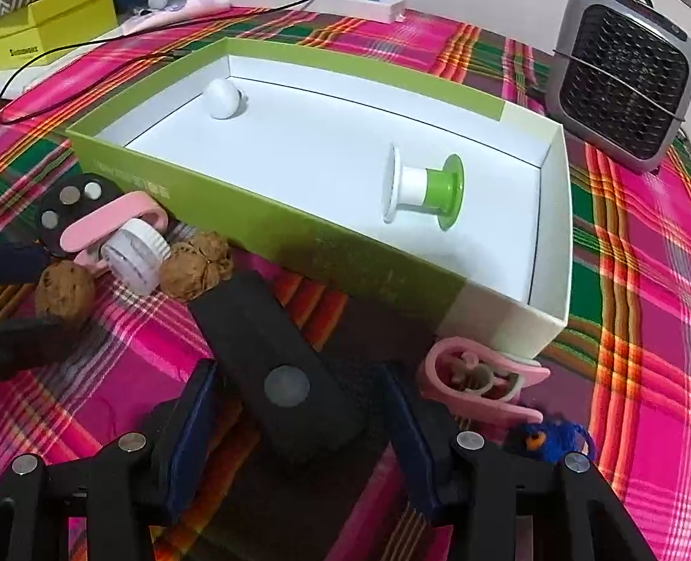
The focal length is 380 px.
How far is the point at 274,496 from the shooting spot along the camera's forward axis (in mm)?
101

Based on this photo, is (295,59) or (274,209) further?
(295,59)

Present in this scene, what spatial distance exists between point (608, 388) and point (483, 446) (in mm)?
100

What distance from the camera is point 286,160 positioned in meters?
0.192

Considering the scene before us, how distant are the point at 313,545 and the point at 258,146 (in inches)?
7.53

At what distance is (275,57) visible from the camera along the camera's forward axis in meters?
0.228

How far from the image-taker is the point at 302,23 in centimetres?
35.6

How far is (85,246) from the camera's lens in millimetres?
124

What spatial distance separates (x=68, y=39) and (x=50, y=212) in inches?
16.59

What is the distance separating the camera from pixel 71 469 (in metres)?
0.062

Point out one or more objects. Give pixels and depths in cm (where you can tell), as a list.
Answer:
- pink clip [477,374]: 12.1 cm
- black bar [277,367]: 10.5 cm
- small blue toy [549,442]: 10.1 cm
- grey heater [622,75]

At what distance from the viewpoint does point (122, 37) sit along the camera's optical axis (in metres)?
0.338

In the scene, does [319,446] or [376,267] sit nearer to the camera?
[319,446]

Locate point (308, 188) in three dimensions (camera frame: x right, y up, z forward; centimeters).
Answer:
(-1.8, 4.5, 18.1)

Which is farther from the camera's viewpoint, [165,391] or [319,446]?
[165,391]

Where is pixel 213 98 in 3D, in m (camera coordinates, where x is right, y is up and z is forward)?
(-0.077, 0.110, 0.200)

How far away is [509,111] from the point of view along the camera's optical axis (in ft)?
0.639

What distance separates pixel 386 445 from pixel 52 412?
122 mm
